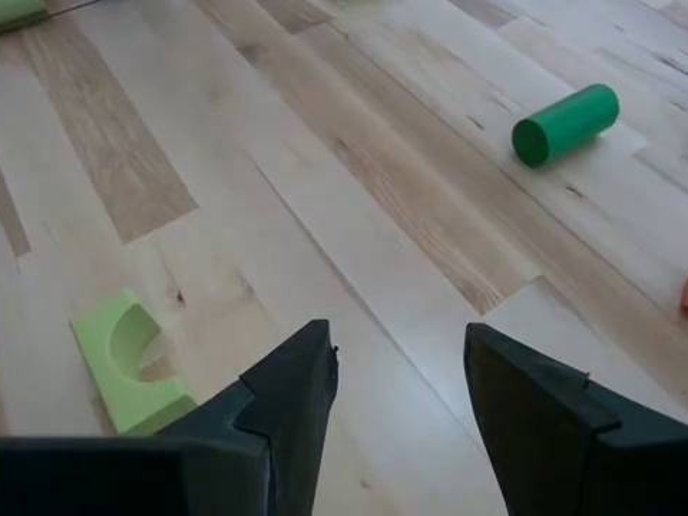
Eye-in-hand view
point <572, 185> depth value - 275mm
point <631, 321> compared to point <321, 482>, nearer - Point <321, 482>
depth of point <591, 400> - 65mm
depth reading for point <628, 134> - 297mm
